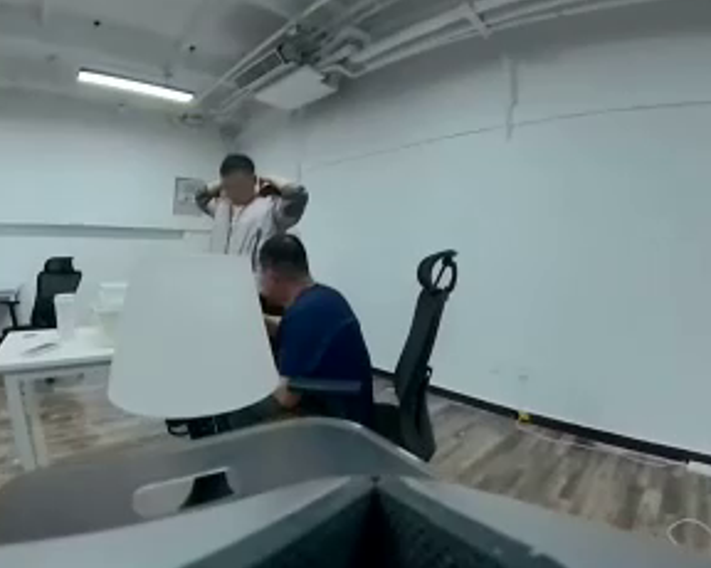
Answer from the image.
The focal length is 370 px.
The distance from the camera to the spot at 72,322 comes out to 1.36 m.
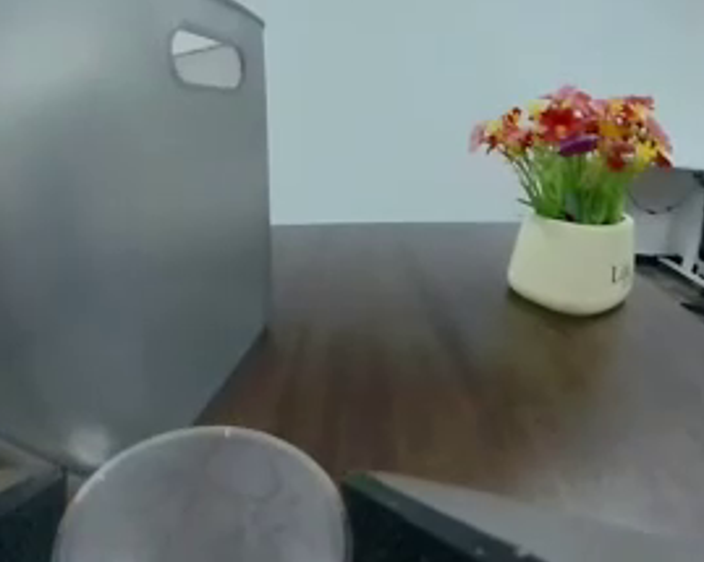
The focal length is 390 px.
The distance from the camera to the spot at 524,24 comes out to 2.28 m.
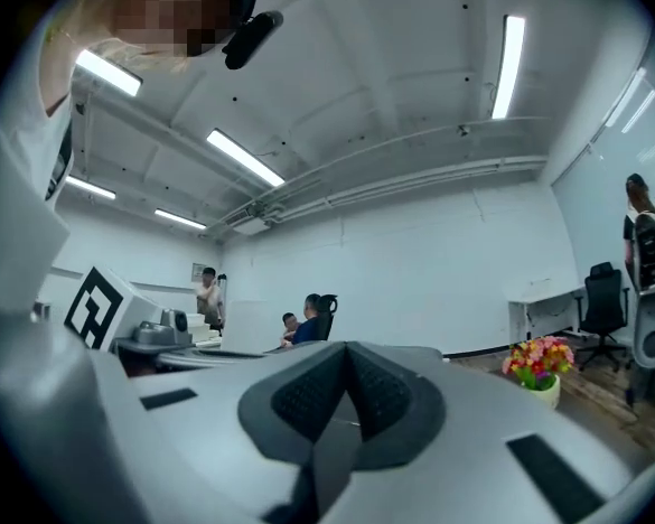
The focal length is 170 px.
The distance from the camera to the spot at 476,175 comes out to 1.80 m.
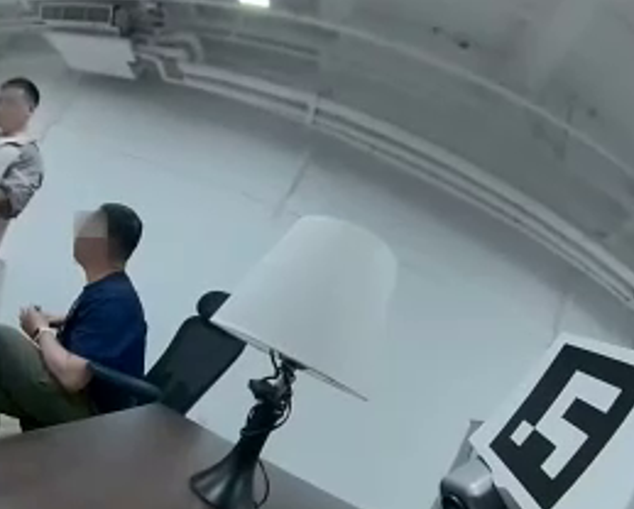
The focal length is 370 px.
The distance from the camera to the spot at 312,387 comes out to 2.63 m.
